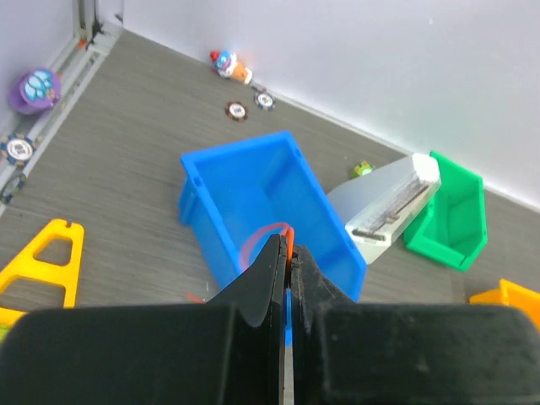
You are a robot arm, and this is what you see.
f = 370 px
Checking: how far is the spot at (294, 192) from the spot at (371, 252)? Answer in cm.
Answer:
15.3 cm
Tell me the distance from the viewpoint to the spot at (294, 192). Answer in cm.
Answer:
49.7 cm
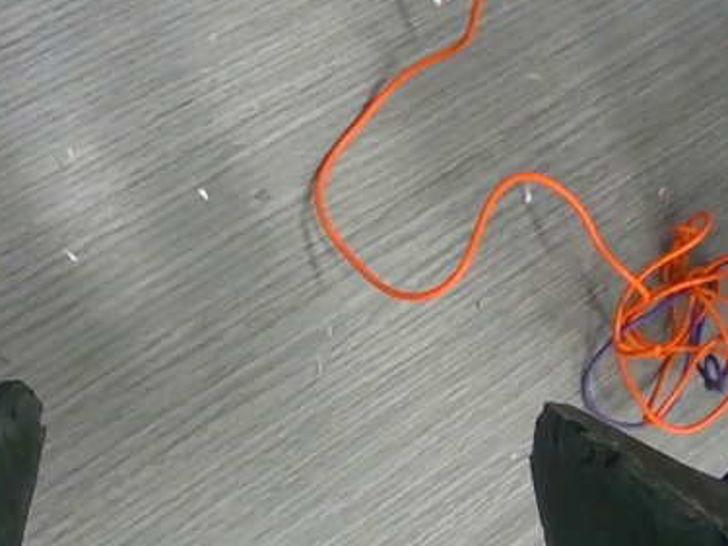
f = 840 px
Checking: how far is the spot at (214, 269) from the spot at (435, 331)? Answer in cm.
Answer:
6.8 cm
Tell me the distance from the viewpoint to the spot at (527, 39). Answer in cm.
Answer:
23.7 cm
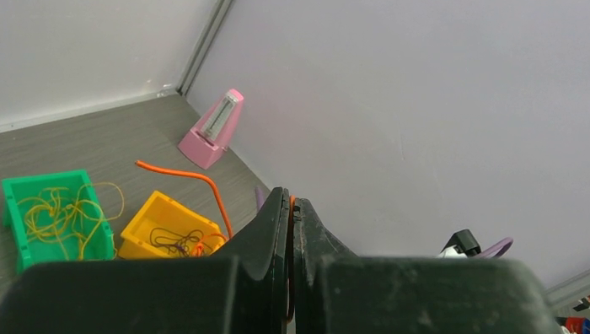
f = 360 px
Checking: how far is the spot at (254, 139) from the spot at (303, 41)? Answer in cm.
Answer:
31.1 cm
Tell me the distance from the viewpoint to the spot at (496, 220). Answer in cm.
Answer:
78.4 cm
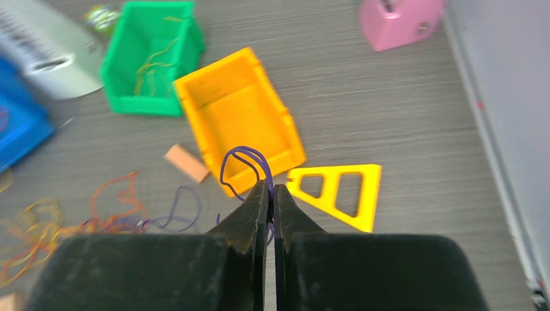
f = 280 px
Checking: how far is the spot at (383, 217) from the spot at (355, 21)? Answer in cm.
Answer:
34.2 cm
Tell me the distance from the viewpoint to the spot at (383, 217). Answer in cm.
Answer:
38.9 cm
